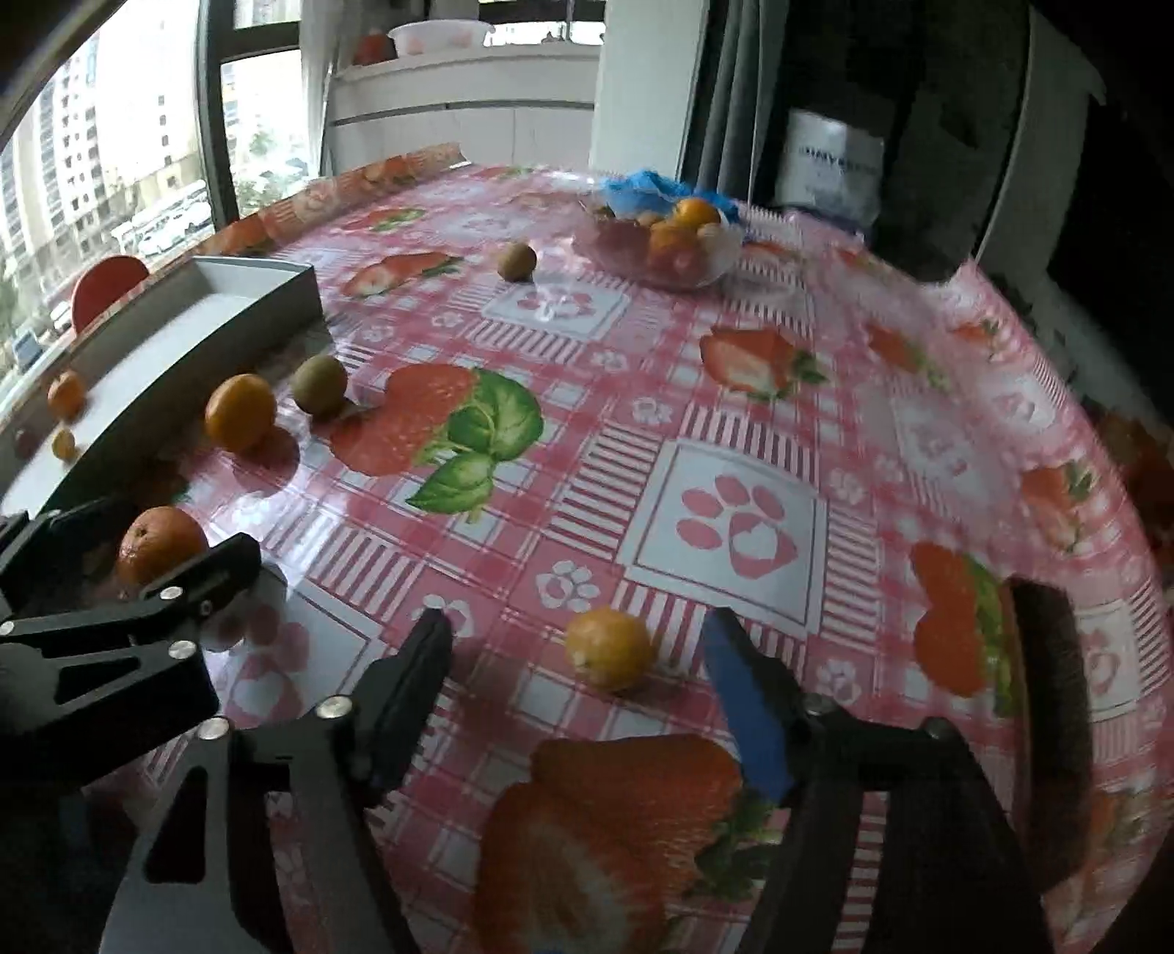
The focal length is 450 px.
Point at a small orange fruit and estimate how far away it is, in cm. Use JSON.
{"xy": [242, 409], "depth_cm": 15.0}
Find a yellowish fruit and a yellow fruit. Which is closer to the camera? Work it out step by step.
Yellowish fruit: pixel (320, 382), depth ≈ 17.0 cm
Yellow fruit: pixel (609, 647), depth ≈ 11.2 cm
Depths: 11.2 < 17.0
Closer to the camera: yellow fruit
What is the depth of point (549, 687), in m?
0.121
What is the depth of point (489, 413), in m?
0.190
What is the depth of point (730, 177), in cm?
94.3
